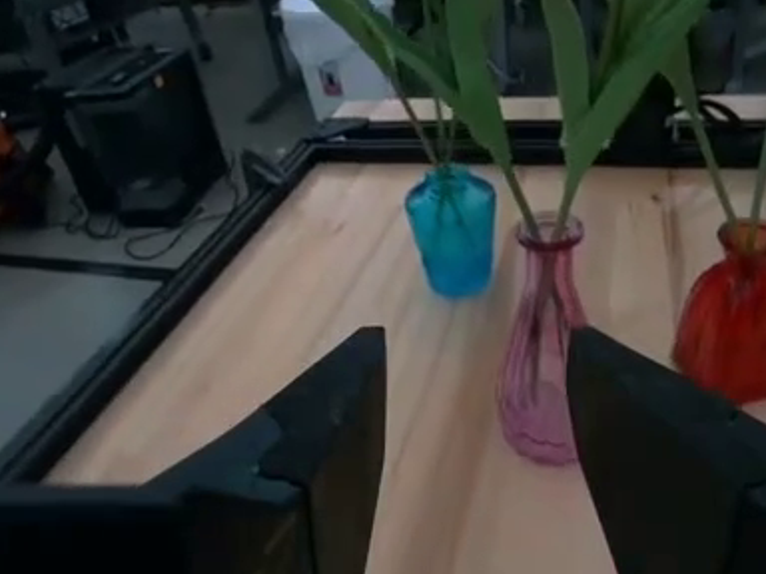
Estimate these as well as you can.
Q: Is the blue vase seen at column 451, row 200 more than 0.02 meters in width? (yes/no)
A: yes
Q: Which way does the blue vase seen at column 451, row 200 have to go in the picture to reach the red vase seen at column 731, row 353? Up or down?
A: down
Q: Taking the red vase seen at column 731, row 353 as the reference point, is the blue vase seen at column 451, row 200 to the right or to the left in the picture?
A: left
